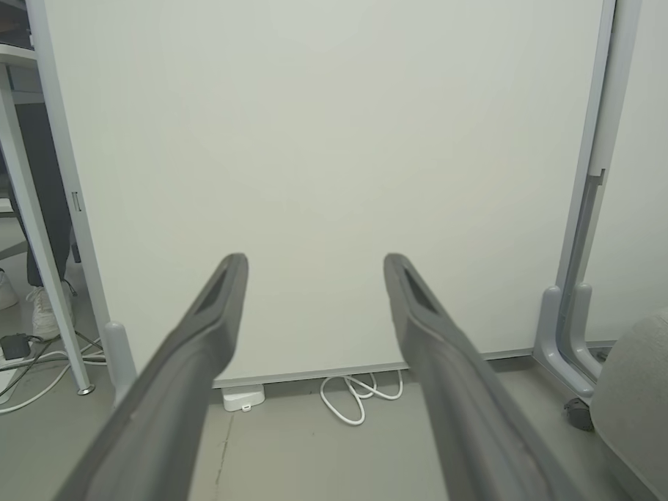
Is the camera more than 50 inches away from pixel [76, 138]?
No.
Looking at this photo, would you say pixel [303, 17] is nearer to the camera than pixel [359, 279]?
Yes.
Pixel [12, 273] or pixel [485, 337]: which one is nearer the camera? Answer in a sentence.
Of pixel [485, 337] and pixel [12, 273], the one nearer the lens is pixel [485, 337].
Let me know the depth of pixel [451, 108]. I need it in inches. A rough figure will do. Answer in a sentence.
The z-distance from the camera to pixel [451, 108] is 26 inches.
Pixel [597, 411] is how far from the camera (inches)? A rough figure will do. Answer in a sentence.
From where the picture was taken, pixel [597, 411] is about 24 inches away.
